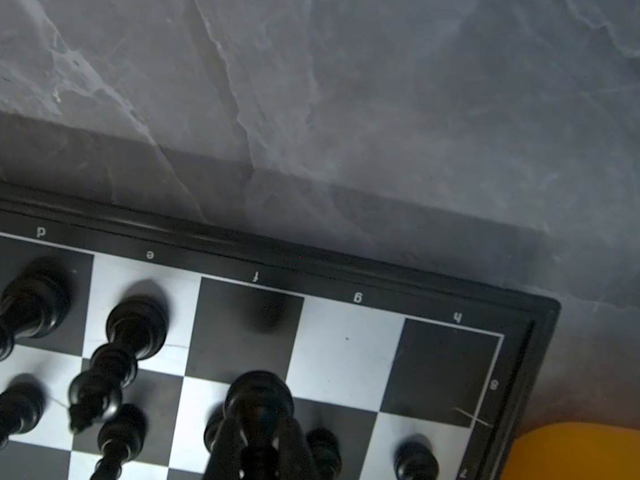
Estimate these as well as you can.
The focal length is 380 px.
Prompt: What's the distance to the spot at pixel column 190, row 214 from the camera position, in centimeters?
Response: 13.7 centimeters.

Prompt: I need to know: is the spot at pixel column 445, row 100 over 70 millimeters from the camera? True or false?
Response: True.

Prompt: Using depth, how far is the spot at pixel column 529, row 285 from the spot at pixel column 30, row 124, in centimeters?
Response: 19.8 centimeters.

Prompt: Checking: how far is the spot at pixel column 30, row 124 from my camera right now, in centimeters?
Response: 12.0 centimeters.

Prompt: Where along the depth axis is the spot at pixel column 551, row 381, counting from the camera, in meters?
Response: 0.180 meters.

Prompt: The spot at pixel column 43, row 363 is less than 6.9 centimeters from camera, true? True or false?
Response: False.

